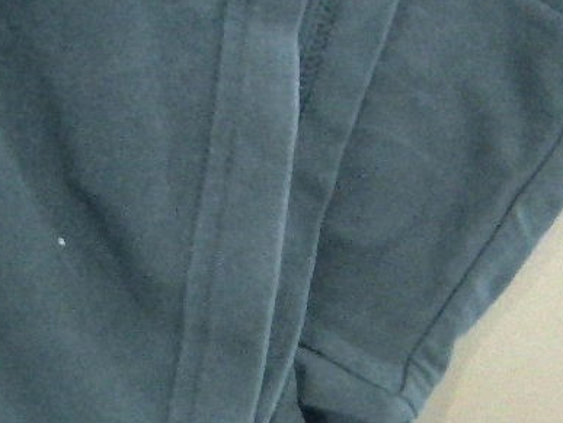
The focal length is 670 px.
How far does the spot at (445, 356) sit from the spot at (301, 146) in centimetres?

around 7.7 cm

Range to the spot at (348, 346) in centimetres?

around 19.7 cm

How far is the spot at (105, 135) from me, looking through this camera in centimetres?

around 16.7 cm

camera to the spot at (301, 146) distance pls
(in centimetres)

around 19.2 cm

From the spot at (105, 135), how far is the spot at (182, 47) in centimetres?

around 3.3 cm

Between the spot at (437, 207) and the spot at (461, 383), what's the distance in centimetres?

around 5.6 cm

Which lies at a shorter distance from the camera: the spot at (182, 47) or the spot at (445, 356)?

the spot at (182, 47)

